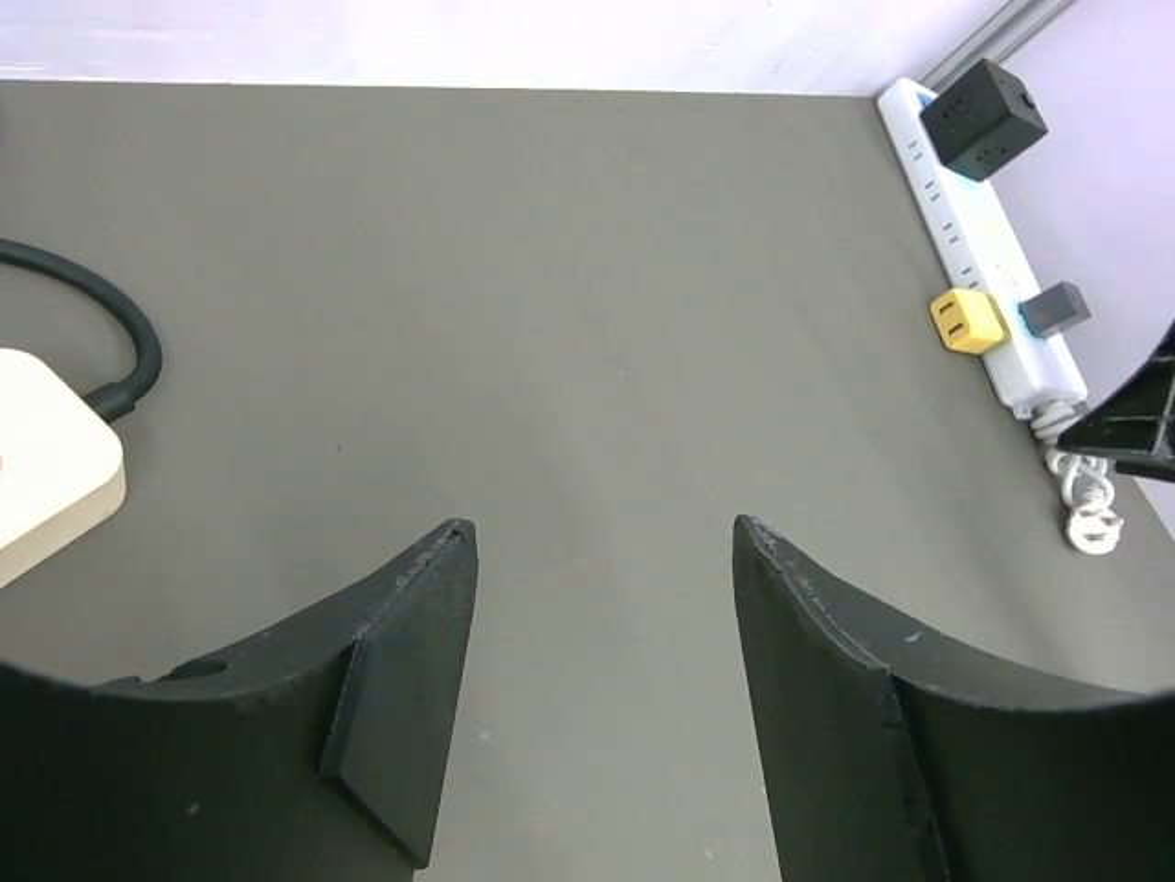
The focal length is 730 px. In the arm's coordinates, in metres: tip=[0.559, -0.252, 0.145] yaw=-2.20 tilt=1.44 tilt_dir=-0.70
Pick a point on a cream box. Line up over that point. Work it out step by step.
Cream box: at (46, 478)
Going straight down, the gripper lands at: (413, 666)
Offset right in the picture ≈ -0.110 m
Offset up in the picture ≈ 0.027 m
Picture right, in the arm's axes = (cos(yaw), sin(yaw)) = (cos(-2.20), sin(-2.20)) = (-0.589, -0.808)
Picture up, in the arm's axes = (-sin(yaw), cos(yaw)) = (0.808, -0.589)
Move = offset right × picture right + offset up × picture up = -0.110 × (-0.589, -0.808) + 0.027 × (0.808, -0.589) = (0.087, 0.073) m
New position = tip + move = (0.559, -0.252) + (0.087, 0.073) = (0.646, -0.179) m
Distance to move = √(0.087² + 0.073²) = 0.114 m
Lined up to begin with (within 0.02 m)? 0.114 ≥ 0.02, so no
